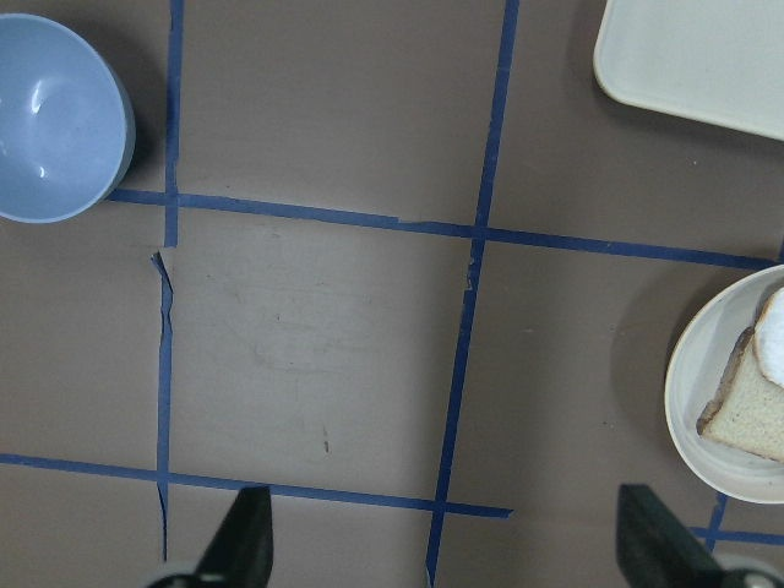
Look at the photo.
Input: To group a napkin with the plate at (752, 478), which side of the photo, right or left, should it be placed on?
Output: Right
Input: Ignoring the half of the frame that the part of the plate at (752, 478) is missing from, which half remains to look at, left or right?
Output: Right
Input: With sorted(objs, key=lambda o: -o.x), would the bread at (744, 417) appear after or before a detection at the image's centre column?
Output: Before
